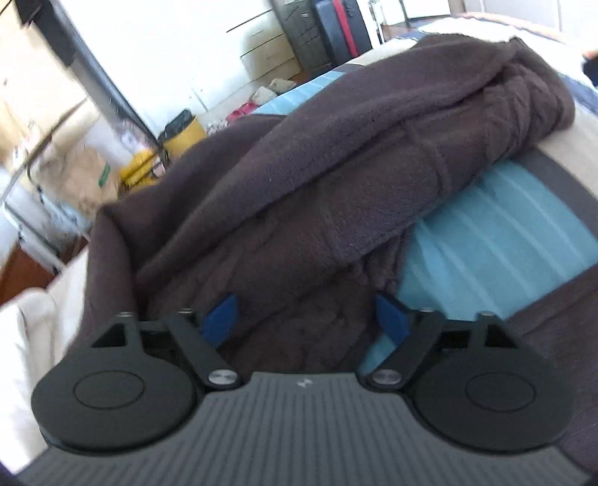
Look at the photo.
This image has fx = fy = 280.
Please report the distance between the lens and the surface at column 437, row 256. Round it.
About 0.15 m.

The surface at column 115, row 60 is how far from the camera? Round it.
About 1.00 m.

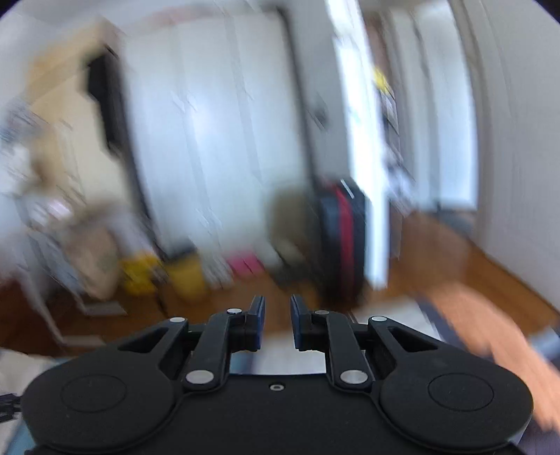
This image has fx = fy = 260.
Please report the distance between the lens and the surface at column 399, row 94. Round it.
About 2.05 m.

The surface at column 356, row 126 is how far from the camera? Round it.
About 1.03 m.

